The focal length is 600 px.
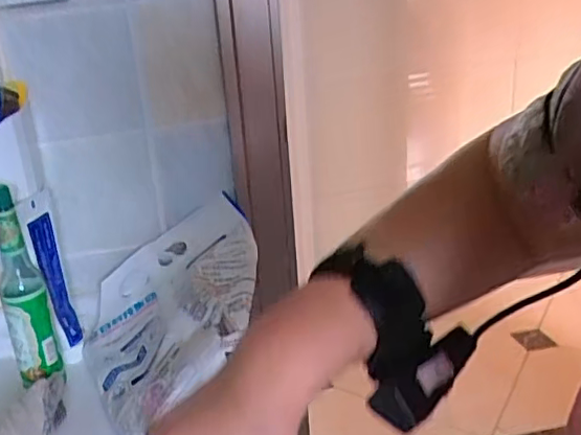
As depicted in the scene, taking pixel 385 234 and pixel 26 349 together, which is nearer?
pixel 385 234

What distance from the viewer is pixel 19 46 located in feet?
2.033

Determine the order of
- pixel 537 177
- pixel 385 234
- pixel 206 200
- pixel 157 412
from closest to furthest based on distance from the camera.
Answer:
pixel 537 177 → pixel 385 234 → pixel 157 412 → pixel 206 200

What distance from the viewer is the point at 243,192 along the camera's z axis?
1193mm

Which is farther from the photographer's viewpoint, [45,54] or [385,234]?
[45,54]

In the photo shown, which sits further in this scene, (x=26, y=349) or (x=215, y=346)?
(x=26, y=349)

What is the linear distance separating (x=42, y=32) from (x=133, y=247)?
28.9 centimetres

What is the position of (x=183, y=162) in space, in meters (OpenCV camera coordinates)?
(-0.132, -0.067, 0.728)

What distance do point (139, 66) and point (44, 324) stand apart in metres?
0.305

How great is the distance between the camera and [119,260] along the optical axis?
2.537 ft

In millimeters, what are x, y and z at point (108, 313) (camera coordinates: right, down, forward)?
(-227, 120, 730)

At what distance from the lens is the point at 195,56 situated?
70.8 cm

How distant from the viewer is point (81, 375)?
65.1 centimetres

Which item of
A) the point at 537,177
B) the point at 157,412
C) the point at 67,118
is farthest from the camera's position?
the point at 67,118

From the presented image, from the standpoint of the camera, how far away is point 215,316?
585 mm

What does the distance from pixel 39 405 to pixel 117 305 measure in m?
0.179

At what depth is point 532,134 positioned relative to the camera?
0.336 meters

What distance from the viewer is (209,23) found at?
2.218 feet

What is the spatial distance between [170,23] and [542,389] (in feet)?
4.753

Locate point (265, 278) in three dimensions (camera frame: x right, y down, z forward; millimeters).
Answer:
(-64, 146, 1454)

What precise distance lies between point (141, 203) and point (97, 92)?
0.497 ft

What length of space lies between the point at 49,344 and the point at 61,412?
2.84 inches

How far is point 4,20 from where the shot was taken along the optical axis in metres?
0.606
